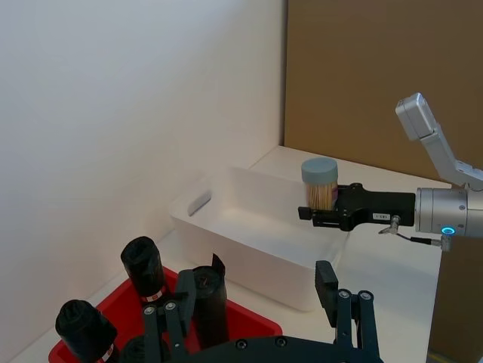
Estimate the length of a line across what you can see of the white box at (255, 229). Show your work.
Physical size ≈ 21.7 cm
Edge pixels: (234, 281), (277, 177)
Size in pixels = √((277 - 234)² + (281 - 177)²) = 113 px
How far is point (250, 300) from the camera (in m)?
0.491
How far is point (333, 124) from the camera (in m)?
0.867
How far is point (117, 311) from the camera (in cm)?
42.9
